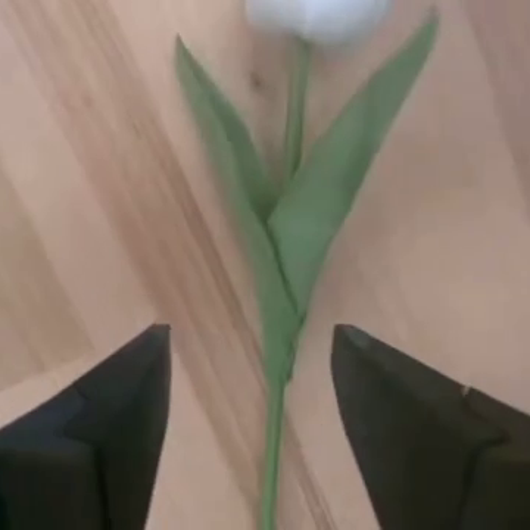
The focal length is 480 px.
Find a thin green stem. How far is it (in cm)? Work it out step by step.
Position in the image: (302, 49)
Edge pixels: (289, 180), (302, 40)
Apparent size = √((302 - 289)² + (180 - 40)²) = 141 px
Real size ≈ 4.0 cm
Depth = focal length · real size / apparent size = 480 · 4.0 / 141 = 13.6 cm
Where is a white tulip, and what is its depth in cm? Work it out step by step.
Position in the image: (331, 22)
Edge pixels: (252, 22), (379, 22)
Apparent size = 379 - 252 = 127 px
Real size ≈ 3.7 cm
Depth = focal length · real size / apparent size = 480 · 3.7 / 127 = 14.0 cm
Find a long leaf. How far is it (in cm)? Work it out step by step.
Position in the image: (221, 127)
Edge pixels: (208, 79), (289, 354)
Apparent size = √((289 - 208)² + (354 - 79)²) = 287 px
Real size ≈ 8.6 cm
Depth = focal length · real size / apparent size = 480 · 8.6 / 287 = 14.4 cm
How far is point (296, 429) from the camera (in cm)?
15.5
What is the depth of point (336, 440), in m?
0.156
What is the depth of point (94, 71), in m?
0.132
